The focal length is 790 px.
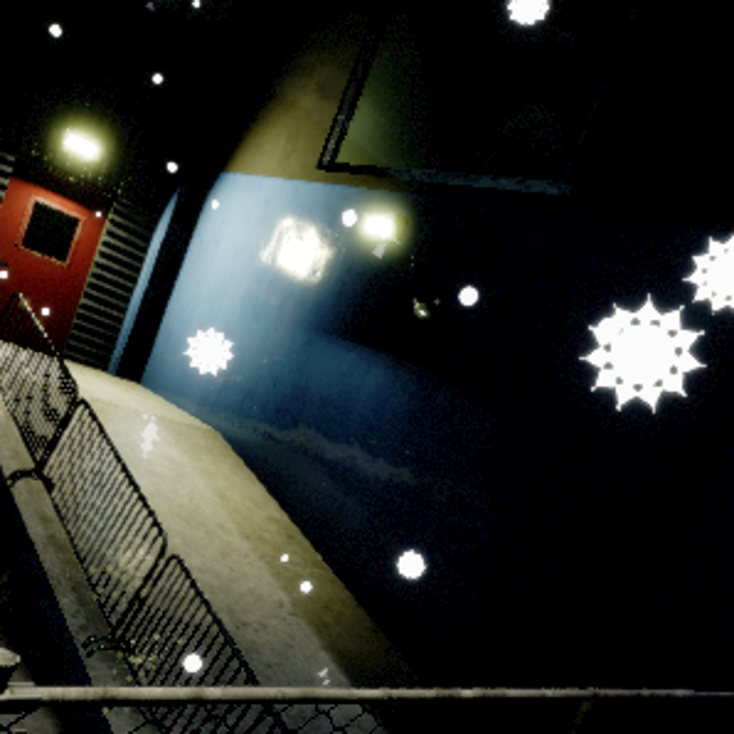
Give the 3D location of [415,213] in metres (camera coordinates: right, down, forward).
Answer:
(0.50, -1.66, 9.17)

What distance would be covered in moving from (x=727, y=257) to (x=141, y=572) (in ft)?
18.8

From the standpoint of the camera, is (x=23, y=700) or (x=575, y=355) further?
(x=575, y=355)

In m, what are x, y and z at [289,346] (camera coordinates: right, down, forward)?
(-1.02, -0.22, 10.08)

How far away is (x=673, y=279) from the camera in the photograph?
22.4 ft

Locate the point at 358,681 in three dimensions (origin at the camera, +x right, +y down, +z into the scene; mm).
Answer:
(-87, 2778, 6656)

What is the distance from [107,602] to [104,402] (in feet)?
14.5

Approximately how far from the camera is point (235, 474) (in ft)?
31.4

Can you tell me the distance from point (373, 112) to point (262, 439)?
433 centimetres

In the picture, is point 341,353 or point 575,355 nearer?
point 575,355

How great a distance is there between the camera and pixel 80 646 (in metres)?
5.11

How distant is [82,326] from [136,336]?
2.72ft

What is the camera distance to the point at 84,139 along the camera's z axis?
1114 cm

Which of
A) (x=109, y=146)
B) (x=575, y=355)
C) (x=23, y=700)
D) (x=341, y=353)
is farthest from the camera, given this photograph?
(x=109, y=146)

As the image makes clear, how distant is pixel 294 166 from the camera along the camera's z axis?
11058mm

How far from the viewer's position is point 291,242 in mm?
10635

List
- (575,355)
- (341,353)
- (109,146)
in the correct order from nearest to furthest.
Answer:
1. (575,355)
2. (341,353)
3. (109,146)

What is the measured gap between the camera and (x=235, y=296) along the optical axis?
36.8ft

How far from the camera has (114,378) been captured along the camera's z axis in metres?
12.0

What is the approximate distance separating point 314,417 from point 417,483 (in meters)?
1.88

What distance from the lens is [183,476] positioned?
866 cm

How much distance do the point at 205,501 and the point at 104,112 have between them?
6.20m
